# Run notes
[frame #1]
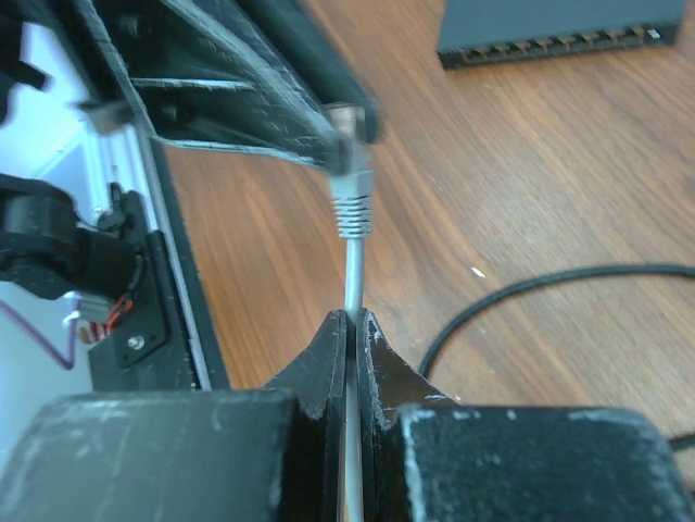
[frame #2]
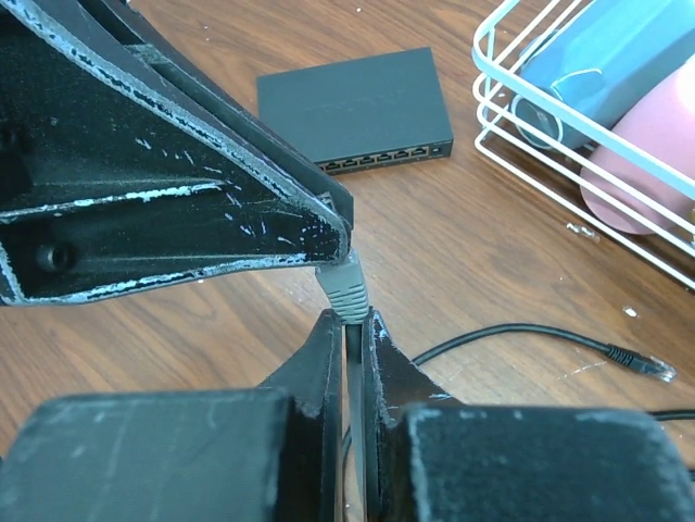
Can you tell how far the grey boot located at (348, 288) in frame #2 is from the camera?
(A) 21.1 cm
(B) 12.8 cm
B
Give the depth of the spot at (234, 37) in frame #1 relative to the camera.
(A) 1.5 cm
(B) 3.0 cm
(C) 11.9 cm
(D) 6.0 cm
C
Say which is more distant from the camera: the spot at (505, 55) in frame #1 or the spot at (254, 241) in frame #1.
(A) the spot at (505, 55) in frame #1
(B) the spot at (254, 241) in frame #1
B
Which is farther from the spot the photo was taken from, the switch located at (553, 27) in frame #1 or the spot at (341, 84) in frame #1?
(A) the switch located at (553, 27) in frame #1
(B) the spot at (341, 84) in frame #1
A
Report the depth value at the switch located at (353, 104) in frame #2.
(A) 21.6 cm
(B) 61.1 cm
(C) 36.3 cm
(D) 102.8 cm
C
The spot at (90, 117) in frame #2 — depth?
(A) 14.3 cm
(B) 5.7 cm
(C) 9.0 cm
C
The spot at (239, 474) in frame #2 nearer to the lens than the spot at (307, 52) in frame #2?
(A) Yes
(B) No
A
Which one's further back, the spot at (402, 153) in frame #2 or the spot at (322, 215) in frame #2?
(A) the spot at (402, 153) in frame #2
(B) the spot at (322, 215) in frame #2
A
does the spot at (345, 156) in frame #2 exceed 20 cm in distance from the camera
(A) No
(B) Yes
B
